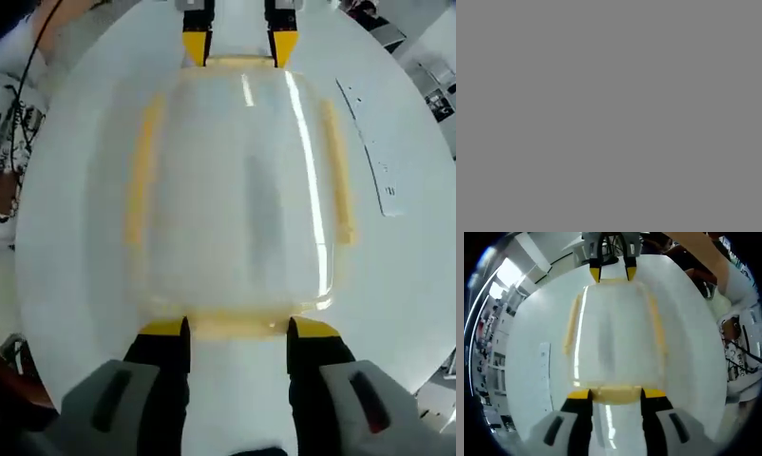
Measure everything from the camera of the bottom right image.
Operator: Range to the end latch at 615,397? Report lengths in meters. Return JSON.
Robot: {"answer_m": 0.107}
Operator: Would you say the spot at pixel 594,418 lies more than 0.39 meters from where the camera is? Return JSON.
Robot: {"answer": false}
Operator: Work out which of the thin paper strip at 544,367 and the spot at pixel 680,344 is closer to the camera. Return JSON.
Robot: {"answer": "spot at pixel 680,344"}
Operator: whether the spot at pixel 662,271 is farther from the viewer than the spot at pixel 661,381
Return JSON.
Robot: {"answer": true}
